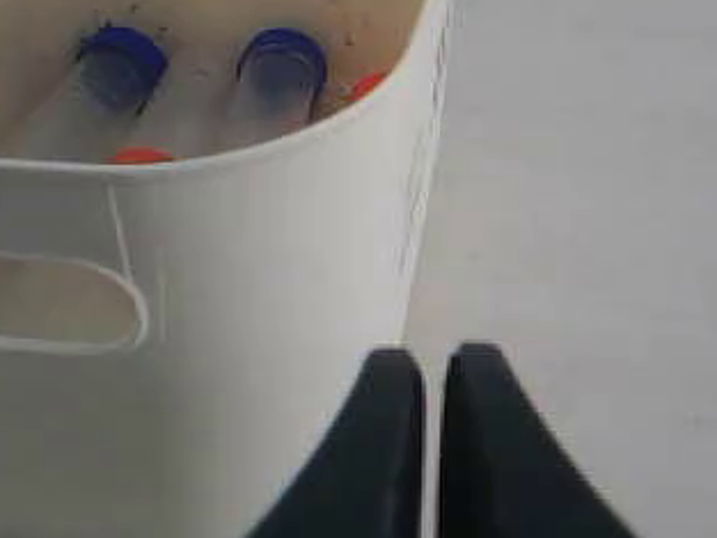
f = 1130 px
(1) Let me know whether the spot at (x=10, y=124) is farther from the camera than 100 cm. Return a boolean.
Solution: False
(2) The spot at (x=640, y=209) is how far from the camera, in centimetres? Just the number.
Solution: 40.9
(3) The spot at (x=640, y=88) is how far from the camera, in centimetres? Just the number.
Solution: 46.8
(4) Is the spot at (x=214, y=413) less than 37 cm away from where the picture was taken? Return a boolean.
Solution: True
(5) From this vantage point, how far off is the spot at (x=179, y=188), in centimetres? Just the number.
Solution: 20.5
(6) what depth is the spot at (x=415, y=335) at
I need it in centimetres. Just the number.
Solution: 36.7
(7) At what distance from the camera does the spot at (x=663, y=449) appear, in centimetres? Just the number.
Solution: 33.0
